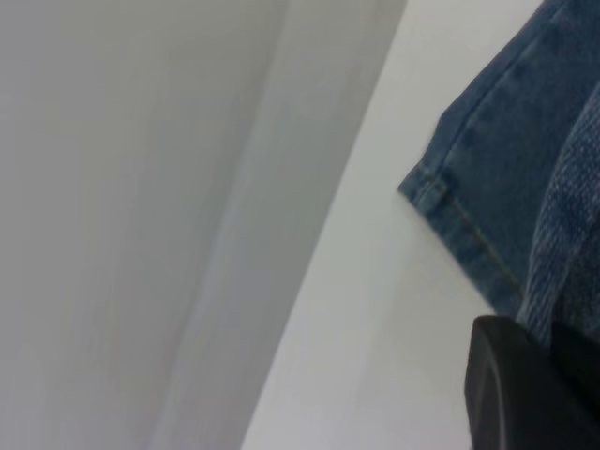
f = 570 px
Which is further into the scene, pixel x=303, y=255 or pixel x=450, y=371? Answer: pixel x=303, y=255
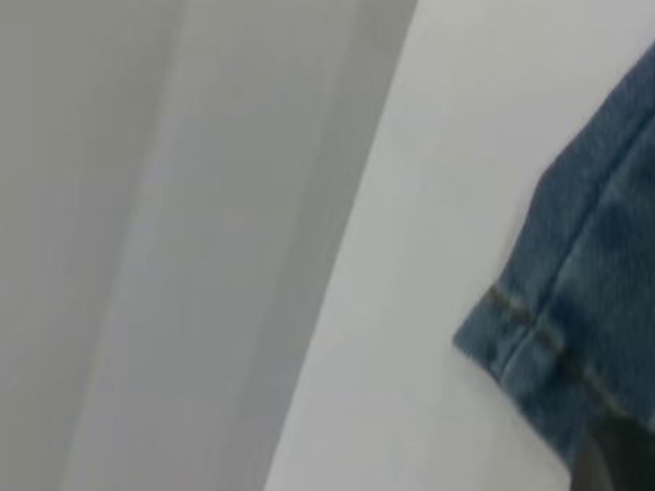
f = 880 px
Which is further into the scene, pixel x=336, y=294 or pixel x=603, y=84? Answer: pixel x=336, y=294
